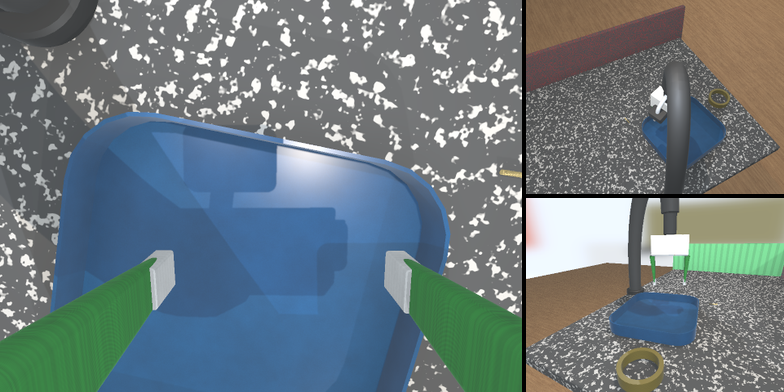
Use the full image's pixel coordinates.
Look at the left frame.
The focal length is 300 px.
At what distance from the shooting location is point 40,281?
0.26 metres

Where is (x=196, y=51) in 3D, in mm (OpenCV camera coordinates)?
(-47, -106, 224)

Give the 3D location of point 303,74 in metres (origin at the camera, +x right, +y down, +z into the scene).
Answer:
(0.031, -0.089, 0.222)

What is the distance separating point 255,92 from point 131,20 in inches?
4.12

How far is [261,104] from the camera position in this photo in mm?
227

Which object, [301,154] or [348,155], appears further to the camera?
[301,154]

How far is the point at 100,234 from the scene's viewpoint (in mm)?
245

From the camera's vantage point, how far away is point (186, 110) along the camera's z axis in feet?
0.76

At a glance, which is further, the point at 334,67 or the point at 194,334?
the point at 194,334

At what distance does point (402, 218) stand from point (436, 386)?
0.485 feet

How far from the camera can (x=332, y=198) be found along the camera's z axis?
0.23 metres

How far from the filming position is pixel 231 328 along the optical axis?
25.0 centimetres

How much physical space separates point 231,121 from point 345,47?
0.322ft

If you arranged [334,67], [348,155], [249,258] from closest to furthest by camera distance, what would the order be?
[348,155], [334,67], [249,258]

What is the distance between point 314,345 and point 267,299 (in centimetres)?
5.4

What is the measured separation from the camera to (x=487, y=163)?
8.83 inches

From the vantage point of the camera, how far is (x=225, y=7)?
21.8 cm
